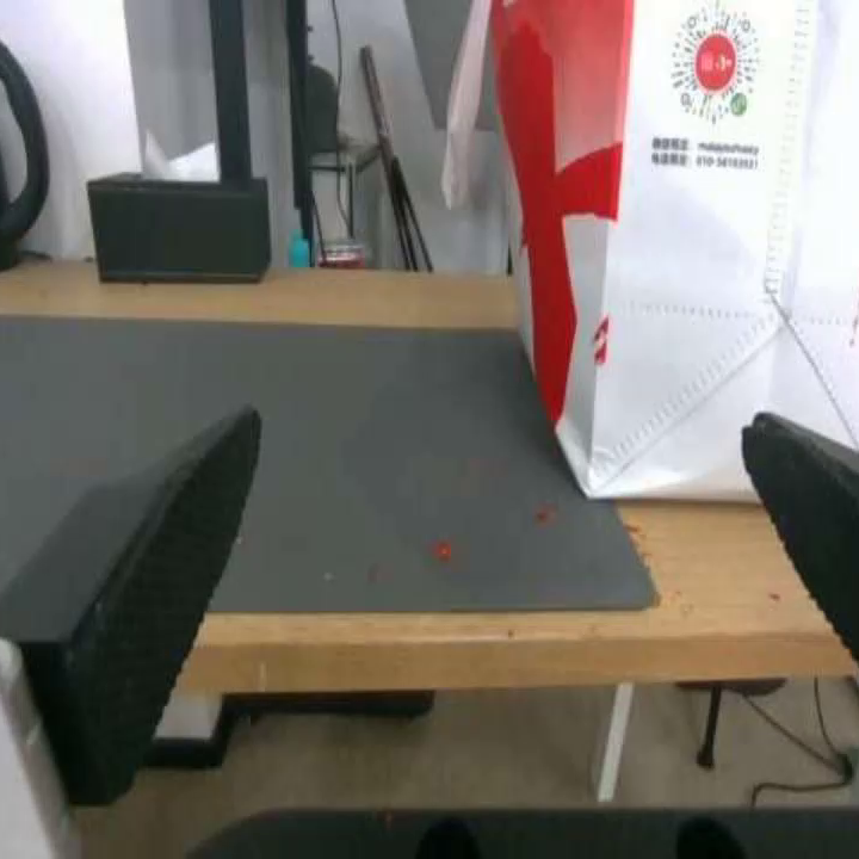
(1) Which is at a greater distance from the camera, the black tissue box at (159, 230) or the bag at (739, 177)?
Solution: The black tissue box.
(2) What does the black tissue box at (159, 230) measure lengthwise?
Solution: 21.3 centimetres.
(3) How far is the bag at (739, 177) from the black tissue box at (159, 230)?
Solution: 68.8 centimetres.
